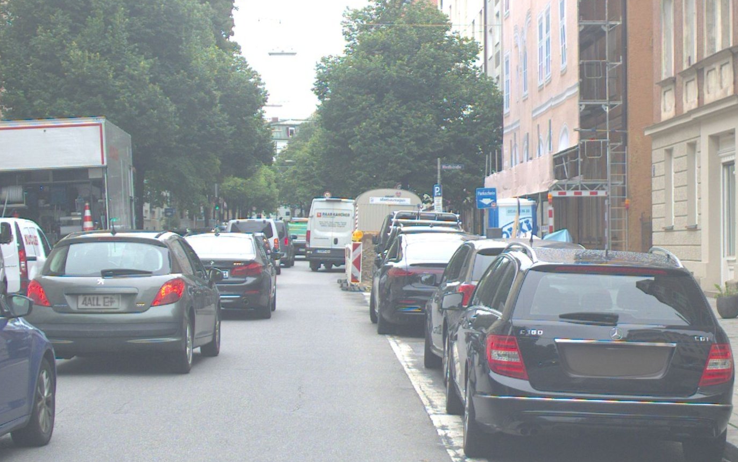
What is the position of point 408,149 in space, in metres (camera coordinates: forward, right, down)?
(71.32, 1.52, -3.12)

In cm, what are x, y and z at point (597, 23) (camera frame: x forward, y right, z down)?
(4670, 579, -522)

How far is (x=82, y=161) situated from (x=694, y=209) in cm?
1338

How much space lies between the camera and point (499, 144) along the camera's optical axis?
73.4 meters

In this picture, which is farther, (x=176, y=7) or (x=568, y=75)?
(x=176, y=7)

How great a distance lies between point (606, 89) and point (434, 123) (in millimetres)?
17077

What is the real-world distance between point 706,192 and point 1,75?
99.5ft

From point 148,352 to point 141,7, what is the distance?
127 feet

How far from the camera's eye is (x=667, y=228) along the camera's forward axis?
46951 millimetres

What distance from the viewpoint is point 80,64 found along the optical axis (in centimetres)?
5621

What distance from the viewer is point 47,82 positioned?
56.3 meters

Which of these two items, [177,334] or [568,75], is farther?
[568,75]

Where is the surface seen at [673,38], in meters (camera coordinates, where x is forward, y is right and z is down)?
(43.24, 7.15, -4.49)

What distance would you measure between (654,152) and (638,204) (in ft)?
4.59

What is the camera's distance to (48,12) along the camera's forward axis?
58249mm

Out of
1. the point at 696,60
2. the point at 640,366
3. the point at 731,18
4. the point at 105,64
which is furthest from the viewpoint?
the point at 105,64

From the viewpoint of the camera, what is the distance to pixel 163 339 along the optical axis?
60.0ft

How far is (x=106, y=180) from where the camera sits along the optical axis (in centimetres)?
4137

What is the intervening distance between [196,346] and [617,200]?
119 ft

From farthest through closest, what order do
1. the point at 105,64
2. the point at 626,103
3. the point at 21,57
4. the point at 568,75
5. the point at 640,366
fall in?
1. the point at 21,57
2. the point at 105,64
3. the point at 568,75
4. the point at 626,103
5. the point at 640,366

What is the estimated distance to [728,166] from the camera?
122ft

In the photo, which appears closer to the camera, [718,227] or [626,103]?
[718,227]

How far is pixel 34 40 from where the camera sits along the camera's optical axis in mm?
57403
